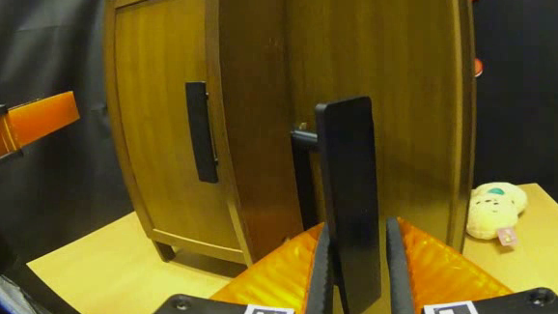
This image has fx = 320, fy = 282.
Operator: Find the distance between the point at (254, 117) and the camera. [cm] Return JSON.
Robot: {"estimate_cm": 15.2}
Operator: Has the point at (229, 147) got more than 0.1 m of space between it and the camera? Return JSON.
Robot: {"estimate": true}
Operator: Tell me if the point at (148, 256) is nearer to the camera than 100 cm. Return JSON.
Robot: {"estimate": true}
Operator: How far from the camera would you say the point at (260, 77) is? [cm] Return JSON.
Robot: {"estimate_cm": 14.9}
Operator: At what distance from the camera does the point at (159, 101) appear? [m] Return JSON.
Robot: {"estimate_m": 0.439}
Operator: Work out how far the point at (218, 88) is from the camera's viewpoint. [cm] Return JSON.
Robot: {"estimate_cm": 14.2}
